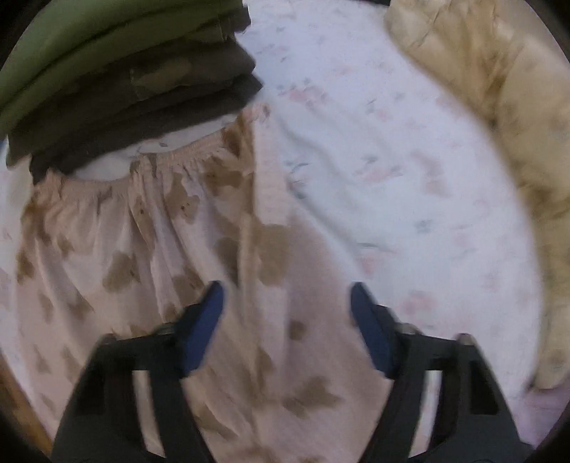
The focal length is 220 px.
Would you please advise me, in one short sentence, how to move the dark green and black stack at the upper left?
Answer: Please support it from underneath and lift it slowly so that the layers stay neatly stacked.
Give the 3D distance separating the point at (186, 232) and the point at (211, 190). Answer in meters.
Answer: The point at (186, 232) and the point at (211, 190) sit about 0.036 metres from each other.
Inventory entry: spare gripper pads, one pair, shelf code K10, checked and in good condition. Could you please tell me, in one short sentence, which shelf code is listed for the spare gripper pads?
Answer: The listed shelf code is K10.
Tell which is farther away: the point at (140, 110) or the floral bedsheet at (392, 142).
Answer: In terms of distance to the camera, between the point at (140, 110) and the floral bedsheet at (392, 142) the larger belongs to the floral bedsheet at (392, 142).
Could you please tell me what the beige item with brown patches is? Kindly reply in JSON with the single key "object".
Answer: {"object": "patterned cloth"}
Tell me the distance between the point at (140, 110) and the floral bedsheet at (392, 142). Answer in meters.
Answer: From the point at (140, 110) to the floral bedsheet at (392, 142) it is 0.263 metres.
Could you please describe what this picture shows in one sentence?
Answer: A black two-fingered gripper is held over a beige cloth with brown patches, lying on a pale patterned sheet beside a stack of folded dark green and black fabric.
